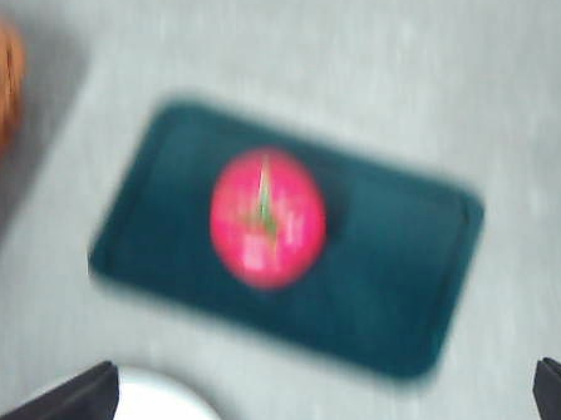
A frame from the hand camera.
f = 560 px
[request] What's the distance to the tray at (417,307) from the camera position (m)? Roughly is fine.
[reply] Somewhere near 0.40 m.
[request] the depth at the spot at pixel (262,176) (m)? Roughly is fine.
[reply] 0.36 m from the camera.
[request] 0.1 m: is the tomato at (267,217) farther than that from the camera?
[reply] yes
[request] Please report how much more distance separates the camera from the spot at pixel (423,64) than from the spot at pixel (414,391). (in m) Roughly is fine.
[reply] Something like 0.06 m.
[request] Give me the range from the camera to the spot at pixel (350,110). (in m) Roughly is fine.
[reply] That's 0.45 m.
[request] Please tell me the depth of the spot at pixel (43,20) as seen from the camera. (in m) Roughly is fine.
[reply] 0.49 m, roughly.
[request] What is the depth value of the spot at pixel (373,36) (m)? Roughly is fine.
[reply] Close to 0.46 m.
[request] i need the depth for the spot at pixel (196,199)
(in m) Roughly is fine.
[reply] 0.43 m.
